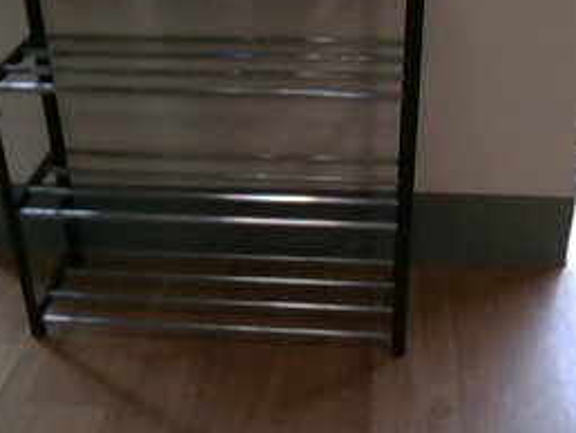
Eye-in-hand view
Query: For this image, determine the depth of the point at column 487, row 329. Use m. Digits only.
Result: 1.21
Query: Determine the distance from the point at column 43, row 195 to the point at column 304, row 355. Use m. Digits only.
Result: 0.47
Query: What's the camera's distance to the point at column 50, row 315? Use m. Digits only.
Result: 1.26
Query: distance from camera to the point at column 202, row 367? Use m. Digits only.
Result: 1.15
